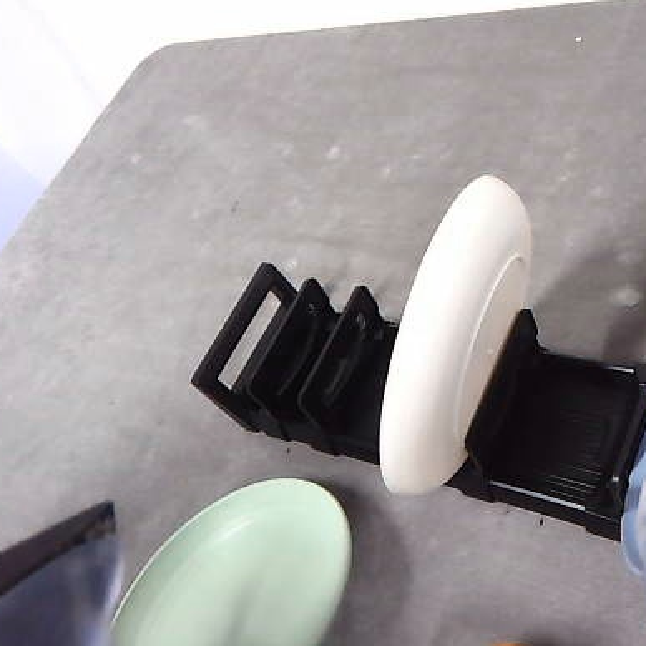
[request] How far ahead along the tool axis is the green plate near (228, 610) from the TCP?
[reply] 0.332 metres.
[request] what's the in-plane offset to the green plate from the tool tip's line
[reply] Left 0.114 metres, down 0.281 metres.
